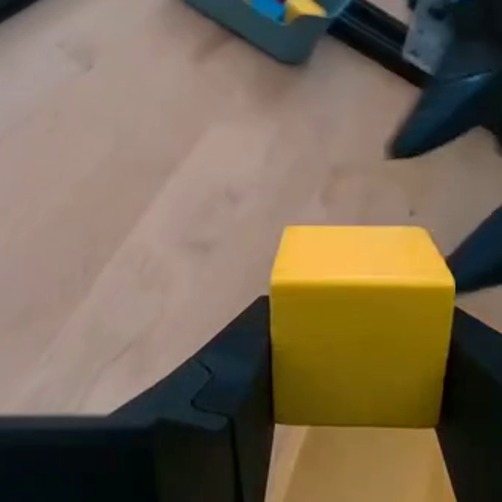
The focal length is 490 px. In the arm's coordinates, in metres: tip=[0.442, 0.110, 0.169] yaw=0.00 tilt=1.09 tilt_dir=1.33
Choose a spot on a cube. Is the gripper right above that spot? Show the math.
Cube: pixel (359, 322)
Spot straight below the gripper: (348, 327)
Gap right in the picture ≈ -0.012 m (measured in the arm's xy plane; from this camera angle, the point appears right of the landing spot)
Gap up in the picture ≈ -0.014 m
Picture right, in the arm's axes = (cos(yaw), sin(yaw)) = (cos(0.00), sin(0.00)) = (1.000, 0.000)
Picture up, in the arm's axes = (-sin(yaw), cos(yaw)) = (0.000, 1.000)
Move = gap right * picture right + gap up * picture up = -0.012 * (1.000, 0.000) + (-0.014) * (0.000, 1.000) = (-0.012, -0.014) m
Goal = tip + move = (0.442, 0.110) + (-0.012, -0.014) = (0.430, 0.096) m
Distance to move = sqrt((-0.012)^2 + (-0.014)^2) = 0.018 m
Lined up (within 0.02 m)? 0.018 < 0.02, so yes
